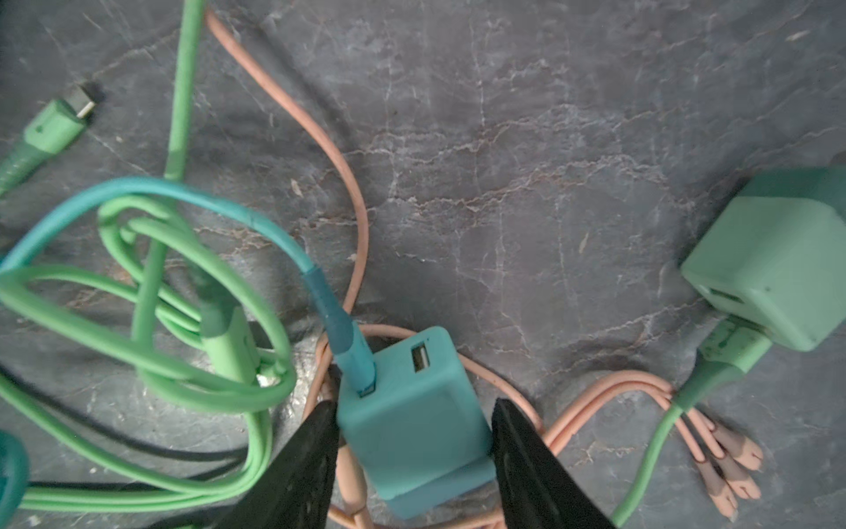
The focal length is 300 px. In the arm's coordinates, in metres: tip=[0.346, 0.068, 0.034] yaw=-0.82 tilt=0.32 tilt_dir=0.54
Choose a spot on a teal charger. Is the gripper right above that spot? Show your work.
Teal charger: pixel (415, 430)
Where the gripper would land: (412, 422)
Gap right in the picture: about 0.001 m
Gap up in the picture: about 0.003 m
Picture right, in the arm's axes = (cos(yaw), sin(yaw)) = (cos(-0.82), sin(-0.82)) = (0.682, -0.731)
Picture up, in the arm's axes = (-sin(yaw), cos(yaw)) = (0.731, 0.682)
Move = gap right * picture right + gap up * picture up = 0.001 * (0.682, -0.731) + 0.003 * (0.731, 0.682) = (0.003, 0.001) m
Target = tip + move = (0.346, 0.068) + (0.003, 0.001) = (0.349, 0.069) m
Distance to move = sqrt(0.003^2 + 0.001^2) = 0.003 m
Lined up (within 0.02 m)? 0.003 < 0.02, so yes
